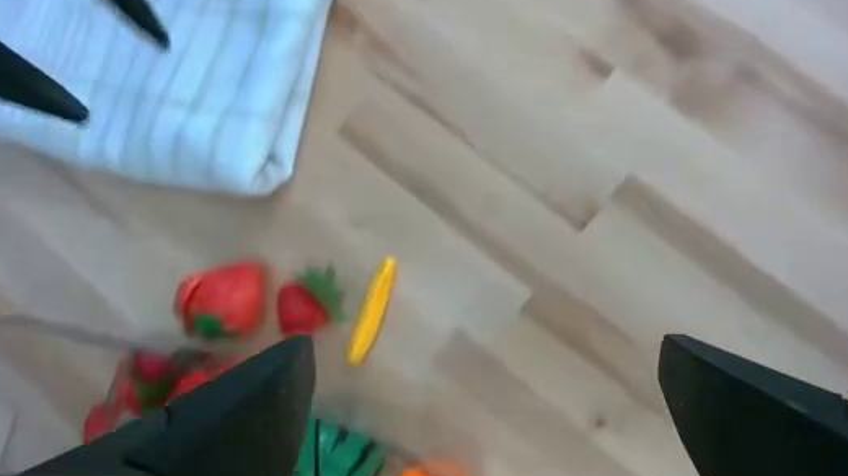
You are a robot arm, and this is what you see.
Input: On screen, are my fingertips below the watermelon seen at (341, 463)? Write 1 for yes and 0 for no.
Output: 0
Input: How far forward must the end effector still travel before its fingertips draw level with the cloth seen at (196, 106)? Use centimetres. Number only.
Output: 22.7
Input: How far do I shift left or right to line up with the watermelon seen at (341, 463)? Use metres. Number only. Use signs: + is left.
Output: 0.065
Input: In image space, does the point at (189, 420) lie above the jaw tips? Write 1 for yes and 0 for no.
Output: 0
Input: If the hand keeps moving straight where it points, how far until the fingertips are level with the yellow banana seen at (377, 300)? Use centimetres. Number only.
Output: 18.9
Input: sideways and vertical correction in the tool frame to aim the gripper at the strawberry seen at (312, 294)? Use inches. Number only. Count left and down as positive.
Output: [3.6, 2.5]
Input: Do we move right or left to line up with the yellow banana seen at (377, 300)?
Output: left
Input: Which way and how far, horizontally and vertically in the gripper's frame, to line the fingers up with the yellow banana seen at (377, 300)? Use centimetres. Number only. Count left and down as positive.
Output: [5.6, 7.2]
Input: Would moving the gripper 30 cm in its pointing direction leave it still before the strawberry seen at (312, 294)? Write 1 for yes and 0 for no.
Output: 0
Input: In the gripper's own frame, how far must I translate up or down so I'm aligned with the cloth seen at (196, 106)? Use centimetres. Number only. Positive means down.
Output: -3.5
